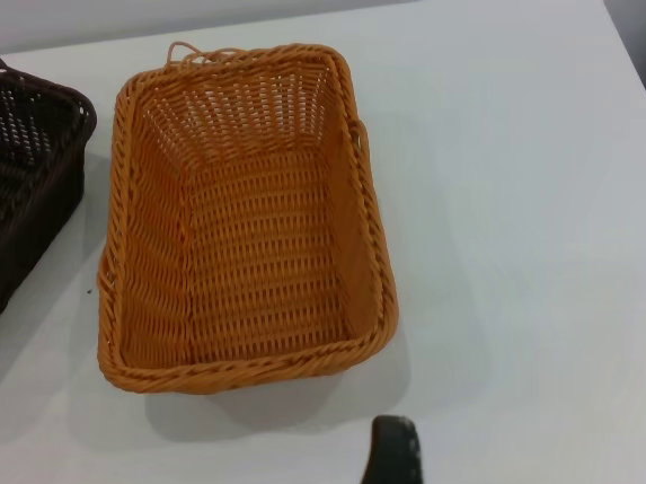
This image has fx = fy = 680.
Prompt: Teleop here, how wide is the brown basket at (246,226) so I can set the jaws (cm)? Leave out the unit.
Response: 19.9

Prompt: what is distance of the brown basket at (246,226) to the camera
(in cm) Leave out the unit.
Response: 59.2

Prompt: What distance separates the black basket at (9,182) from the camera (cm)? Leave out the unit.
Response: 64.6

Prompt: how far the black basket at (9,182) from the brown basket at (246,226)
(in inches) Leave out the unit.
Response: 9.3

